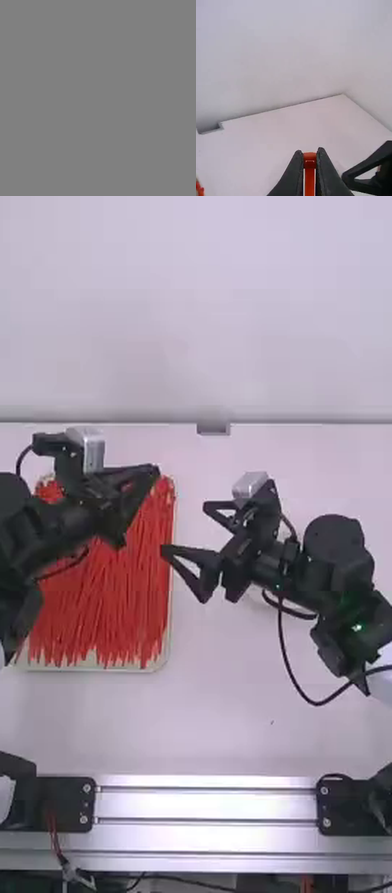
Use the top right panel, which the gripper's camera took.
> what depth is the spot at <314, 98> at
845 millimetres
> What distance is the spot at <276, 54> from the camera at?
526 millimetres
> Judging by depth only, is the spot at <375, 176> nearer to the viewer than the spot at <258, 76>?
Yes
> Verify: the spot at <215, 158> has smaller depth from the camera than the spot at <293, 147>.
Yes
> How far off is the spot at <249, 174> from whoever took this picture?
418 millimetres
